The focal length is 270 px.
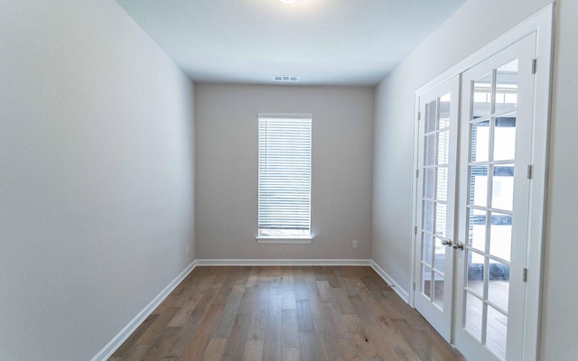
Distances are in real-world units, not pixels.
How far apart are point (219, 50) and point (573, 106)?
9.99 feet

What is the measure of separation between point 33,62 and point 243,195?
10.1 feet

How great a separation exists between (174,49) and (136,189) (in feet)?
5.50

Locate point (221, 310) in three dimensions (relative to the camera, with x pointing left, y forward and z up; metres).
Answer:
(0.72, 2.93, -1.41)

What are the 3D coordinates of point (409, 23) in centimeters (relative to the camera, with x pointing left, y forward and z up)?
(-113, 254, 147)

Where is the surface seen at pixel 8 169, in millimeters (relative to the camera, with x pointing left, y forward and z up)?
(1435, 1393, 58)

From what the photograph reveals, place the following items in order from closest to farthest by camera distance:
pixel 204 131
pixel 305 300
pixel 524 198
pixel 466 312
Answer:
1. pixel 524 198
2. pixel 466 312
3. pixel 305 300
4. pixel 204 131

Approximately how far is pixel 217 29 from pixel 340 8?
119 cm

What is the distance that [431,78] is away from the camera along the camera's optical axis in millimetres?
2756

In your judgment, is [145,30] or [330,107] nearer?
[145,30]

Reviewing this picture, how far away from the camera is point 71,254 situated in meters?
1.79

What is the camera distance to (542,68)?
1.54 meters

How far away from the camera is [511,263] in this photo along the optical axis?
5.71ft

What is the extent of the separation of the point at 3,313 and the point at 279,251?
3.36m

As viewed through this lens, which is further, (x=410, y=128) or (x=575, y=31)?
(x=410, y=128)

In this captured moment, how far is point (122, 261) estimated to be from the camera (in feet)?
7.69

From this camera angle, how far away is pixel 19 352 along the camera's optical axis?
4.76ft

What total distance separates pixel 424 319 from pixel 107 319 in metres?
2.91

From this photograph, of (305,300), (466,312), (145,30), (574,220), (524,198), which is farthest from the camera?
(305,300)

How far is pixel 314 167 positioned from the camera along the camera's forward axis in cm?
441

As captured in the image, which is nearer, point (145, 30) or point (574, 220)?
point (574, 220)

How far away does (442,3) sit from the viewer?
224cm

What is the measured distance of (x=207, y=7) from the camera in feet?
7.56
